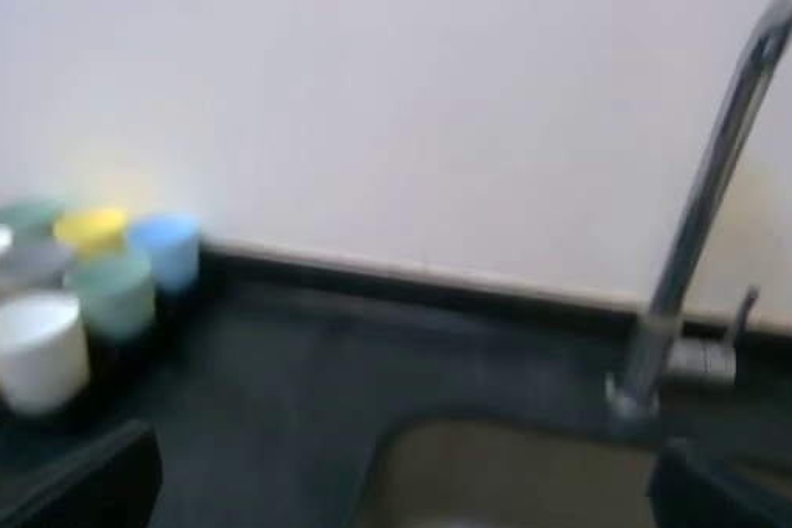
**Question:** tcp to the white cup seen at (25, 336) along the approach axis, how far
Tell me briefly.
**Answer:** 0.262 metres from the fingertips.

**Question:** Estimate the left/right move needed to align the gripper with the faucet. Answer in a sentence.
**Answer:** That's 0.204 metres right.

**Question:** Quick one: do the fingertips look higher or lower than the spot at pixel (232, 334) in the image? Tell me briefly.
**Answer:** The fingertips are lower in the image.

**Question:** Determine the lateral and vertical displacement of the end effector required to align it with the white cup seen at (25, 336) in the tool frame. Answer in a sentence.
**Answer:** The gripper should go 0.318 metres left and 0.157 metres down.

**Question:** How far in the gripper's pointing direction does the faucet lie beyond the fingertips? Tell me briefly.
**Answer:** Around 0.280 metres forward.

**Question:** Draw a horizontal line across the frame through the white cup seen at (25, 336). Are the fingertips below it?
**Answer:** Yes.

